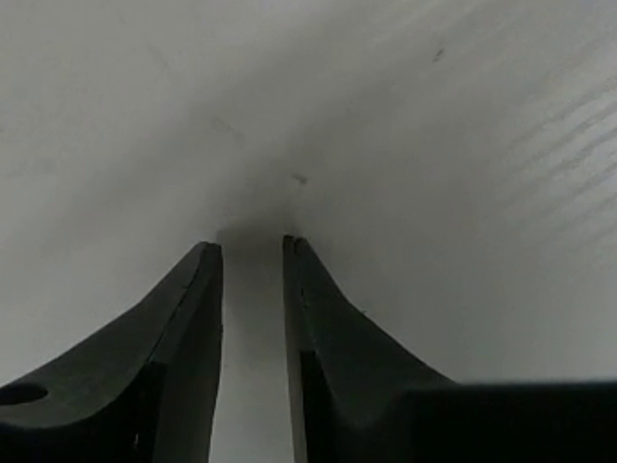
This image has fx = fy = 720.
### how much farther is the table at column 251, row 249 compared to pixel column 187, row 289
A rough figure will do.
39 mm

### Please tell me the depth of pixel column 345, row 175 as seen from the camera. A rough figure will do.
141 mm

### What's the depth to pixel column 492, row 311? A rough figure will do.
151 mm

